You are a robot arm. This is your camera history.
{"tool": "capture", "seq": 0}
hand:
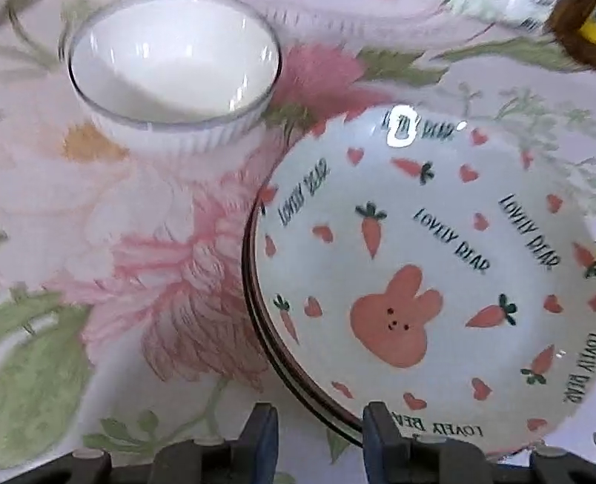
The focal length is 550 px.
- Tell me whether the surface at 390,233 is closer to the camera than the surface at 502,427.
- no
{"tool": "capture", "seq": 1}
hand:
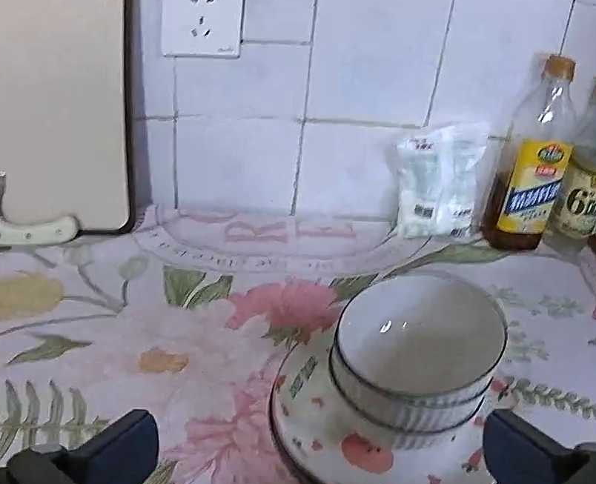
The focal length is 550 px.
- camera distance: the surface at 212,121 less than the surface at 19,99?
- no
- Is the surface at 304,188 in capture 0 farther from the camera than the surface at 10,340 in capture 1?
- no
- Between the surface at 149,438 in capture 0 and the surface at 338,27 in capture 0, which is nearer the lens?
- the surface at 149,438 in capture 0
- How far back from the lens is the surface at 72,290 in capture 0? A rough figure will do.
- 28 cm
